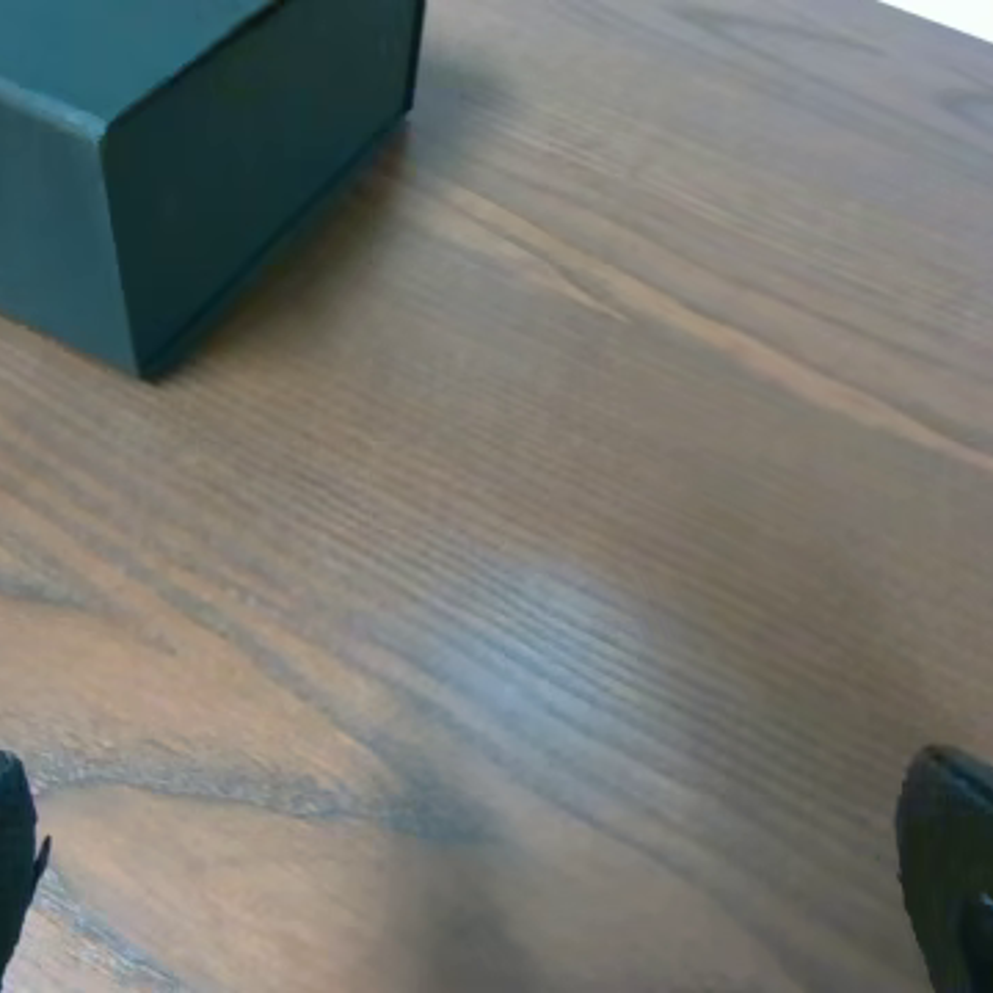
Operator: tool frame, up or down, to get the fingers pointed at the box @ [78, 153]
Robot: You'd move up.
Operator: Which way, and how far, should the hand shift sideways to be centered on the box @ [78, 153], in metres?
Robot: Roughly 0.087 m to the left.
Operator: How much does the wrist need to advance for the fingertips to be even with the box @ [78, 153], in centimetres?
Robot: 14.6 cm along the approach axis.
